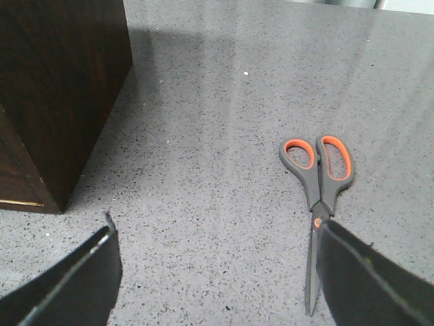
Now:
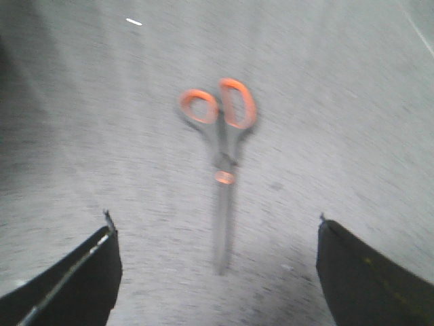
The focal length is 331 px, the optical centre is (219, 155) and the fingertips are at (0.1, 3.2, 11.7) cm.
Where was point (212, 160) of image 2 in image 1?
[309, 206]
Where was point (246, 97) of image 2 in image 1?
[343, 154]
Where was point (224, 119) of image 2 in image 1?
[322, 170]
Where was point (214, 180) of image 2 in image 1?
[309, 225]
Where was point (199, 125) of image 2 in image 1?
[299, 170]
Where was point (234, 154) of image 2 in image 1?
[332, 206]
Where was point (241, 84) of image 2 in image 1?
[340, 142]
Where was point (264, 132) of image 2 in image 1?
[360, 191]
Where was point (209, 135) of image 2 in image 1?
[307, 182]
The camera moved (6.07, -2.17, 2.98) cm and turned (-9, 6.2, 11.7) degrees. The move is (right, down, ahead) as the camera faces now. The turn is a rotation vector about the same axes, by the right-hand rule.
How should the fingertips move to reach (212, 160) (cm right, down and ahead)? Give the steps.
In image 1: (309, 206)
Lens distortion: small
Corrected for the turn = (309, 206) rotated by (9, -6.2, -11.7) degrees = (274, 138)
Parallax in x = 274 − 212 = 62 px
Pixels from centre = 274 − 219 = 55 px
Depth = (focal length × move right − pixels from centre × move ahead) ÷ parallax = (331 × 6.07 − 55 × 2.98) ÷ 62 = (2009.17 − 163.9) ÷ 62 = 1845.27 ÷ 62 = 29.8 cm
Right of the camera = (x − centre x) × depth ÷ focal length = (212 − 219) × 29.8 ÷ 331 = -0.6 cm
Down from the camera = (y − centre y) × depth ÷ focal length = (160 − 155) × 29.8 ÷ 331 = 0.5 cm
From the fingertips = (right, down, depth) − fingertips = (-0.6, 0.5, 29.8) − (0.1, 3.2, 11.7) = (-0.7, -2.7, 18.1) cm
Between the fingers? no
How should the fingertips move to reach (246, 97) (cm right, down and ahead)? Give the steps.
In image 1: (343, 154)
Lens distortion: small
Corrected for the turn = (343, 154) rotated by (9, -6.2, -11.7) degrees = (298, 81)
Parallax in x = 298 − 246 = 52 px
Pixels from centre = 298 − 219 = 79 px
Depth = (focal length × move right − pixels from centre × move ahead) ÷ parallax = (331 × 6.07 − 79 × 2.98) ÷ 52 = (2009.17 − 235.42) ÷ 52 = 1773.75 ÷ 52 = 34.1 cm
Right of the camera = (x − centre x) × depth ÷ focal length = (246 − 219) × 34.1 ÷ 331 = 2.8 cm
Down from the camera = (y − centre y) × depth ÷ focal length = (97 − 155) × 34.1 ÷ 331 = -6.0 cm
From the fingertips = (right, down, depth) − fingertips = (2.8, -6.0, 34.1) − (0.1, 3.2, 11.7) = (2.7, -9.2, 22.4) cm
Between the fingers? no
